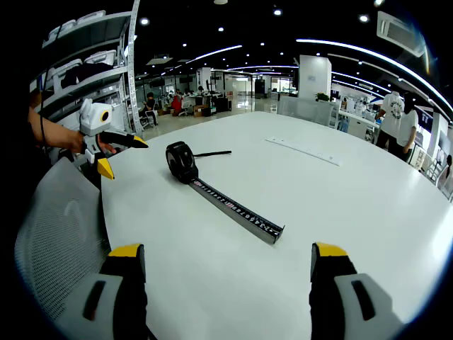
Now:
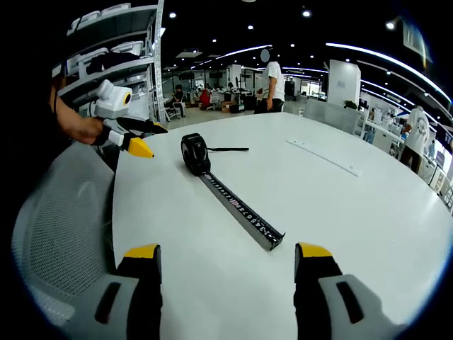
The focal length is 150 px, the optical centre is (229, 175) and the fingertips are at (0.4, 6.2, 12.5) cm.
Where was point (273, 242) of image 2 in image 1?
[275, 236]
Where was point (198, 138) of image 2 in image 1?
[184, 146]
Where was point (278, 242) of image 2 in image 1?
[279, 235]
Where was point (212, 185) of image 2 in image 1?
[204, 191]
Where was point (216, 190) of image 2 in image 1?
[208, 195]
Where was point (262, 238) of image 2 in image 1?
[263, 233]
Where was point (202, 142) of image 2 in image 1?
[188, 149]
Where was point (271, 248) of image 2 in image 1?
[274, 241]
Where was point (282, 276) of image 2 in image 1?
[285, 268]
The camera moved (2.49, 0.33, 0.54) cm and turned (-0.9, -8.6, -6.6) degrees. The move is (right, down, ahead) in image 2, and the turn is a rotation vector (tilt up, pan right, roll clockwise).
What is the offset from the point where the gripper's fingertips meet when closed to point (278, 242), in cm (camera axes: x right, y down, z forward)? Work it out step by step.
Same point in image 1: (279, 235)
Lens distortion: large, but it mostly cancels out here
Without the rotation = (279, 235) rotated by (0.9, 8.6, 6.6) degrees = (297, 243)
Shift in x = 297 − 278 = 19 px
Pixels from centre = 297 − 229 = 68 px
Depth = (focal length × move right − pixels from centre × move ahead) / shift = (150 × 2.49 − 68 × 0.54) / 19 = (373.5 − 36.72) / 19 = 336.78 / 19 = 17.7 cm
Right of the camera ≈ 6.4 cm
Down from the camera ≈ 8.9 cm
Offset = (right, down, depth) − fingertips = (6.4, 8.9, 17.7) − (0.4, 6.2, 12.5) = (6.0, 2.7, 5.2) cm
Between the fingers? no
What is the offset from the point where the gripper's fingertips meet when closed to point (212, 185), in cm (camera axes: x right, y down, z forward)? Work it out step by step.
Same point in image 1: (204, 191)
Lens distortion: small
Without the rotation = (204, 191) rotated by (0.9, 8.6, 6.6) degrees = (225, 187)
Shift in x = 225 − 212 = 13 px
Pixels from centre = 225 − 229 = -4 px
Depth = (focal length × move right − pixels from centre × move ahead) / shift = (150 × 2.49 − (-4) × 0.54) / 13 = (373.5 − (-2.16)) / 13 = 375.66 / 13 = 28.9 cm
Right of the camera ≈ -3.3 cm
Down from the camera ≈ 2.1 cm
Offset = (right, down, depth) − fingertips = (-3.3, 2.1, 28.9) − (0.4, 6.2, 12.5) = (-3.7, -4.1, 16.4) cm
Between the fingers? no
